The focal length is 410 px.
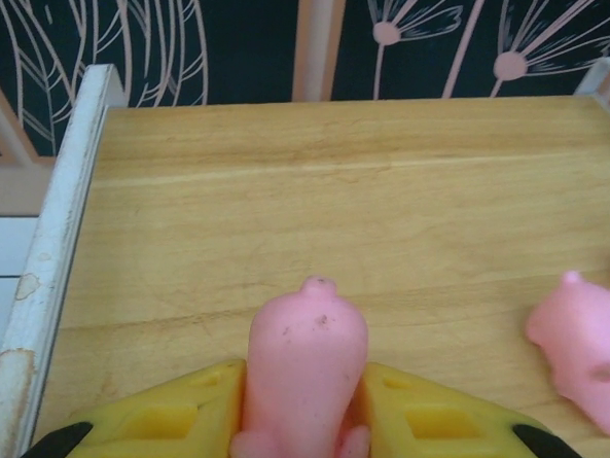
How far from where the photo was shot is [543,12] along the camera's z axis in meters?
0.405

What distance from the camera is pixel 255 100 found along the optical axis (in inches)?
17.84

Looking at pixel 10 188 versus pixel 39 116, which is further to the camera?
pixel 10 188

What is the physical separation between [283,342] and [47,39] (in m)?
0.434

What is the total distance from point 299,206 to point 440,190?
0.068 metres

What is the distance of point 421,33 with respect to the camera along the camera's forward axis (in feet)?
1.346

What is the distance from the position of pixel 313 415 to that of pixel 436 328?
3.31 inches

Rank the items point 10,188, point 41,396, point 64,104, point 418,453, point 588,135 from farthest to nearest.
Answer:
1. point 10,188
2. point 64,104
3. point 588,135
4. point 41,396
5. point 418,453

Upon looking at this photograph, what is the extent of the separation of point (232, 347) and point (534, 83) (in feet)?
1.587

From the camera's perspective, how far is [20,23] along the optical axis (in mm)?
367

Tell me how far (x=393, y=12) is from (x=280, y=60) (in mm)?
118

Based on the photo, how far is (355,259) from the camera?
0.165 metres

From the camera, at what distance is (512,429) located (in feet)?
0.206

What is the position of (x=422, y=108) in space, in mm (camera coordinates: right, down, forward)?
(67, -69, 234)

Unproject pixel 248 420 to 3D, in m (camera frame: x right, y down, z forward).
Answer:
(-0.012, 0.040, 0.083)

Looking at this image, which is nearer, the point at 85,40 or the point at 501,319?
the point at 501,319

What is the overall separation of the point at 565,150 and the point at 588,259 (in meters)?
0.074

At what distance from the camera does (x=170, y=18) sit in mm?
377

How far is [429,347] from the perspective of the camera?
0.144 m

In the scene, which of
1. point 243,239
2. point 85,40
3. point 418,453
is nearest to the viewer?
point 418,453

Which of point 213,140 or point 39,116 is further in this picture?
point 39,116

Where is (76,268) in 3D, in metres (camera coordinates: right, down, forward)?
(-0.086, 0.015, 0.150)

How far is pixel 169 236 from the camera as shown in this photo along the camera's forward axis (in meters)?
0.164
